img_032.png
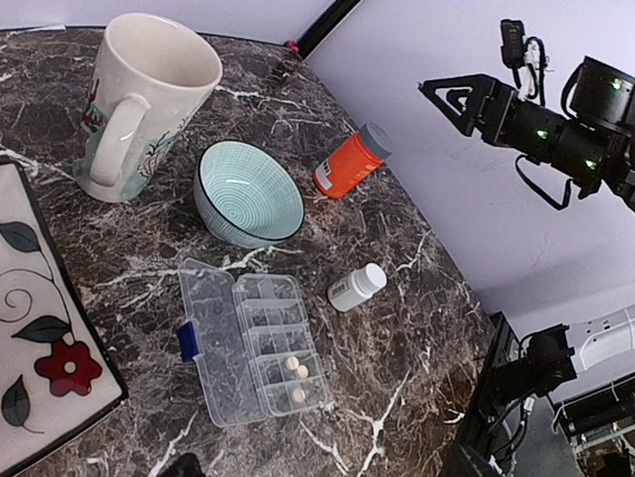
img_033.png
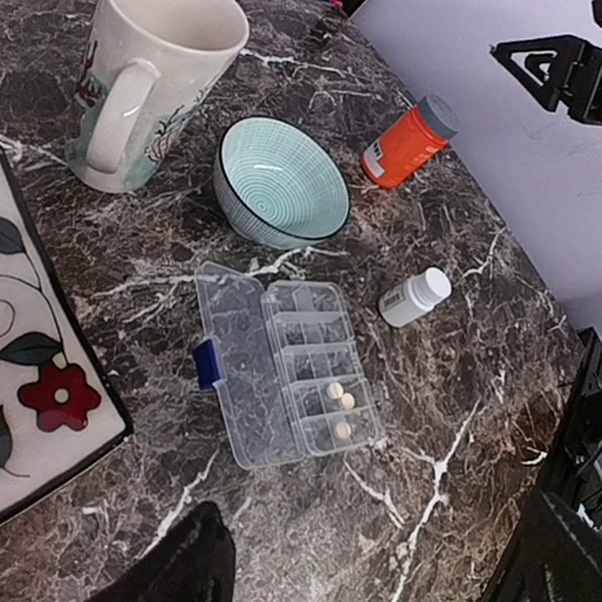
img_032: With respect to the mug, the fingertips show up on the right side of the frame.
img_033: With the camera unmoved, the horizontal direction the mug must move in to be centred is right.
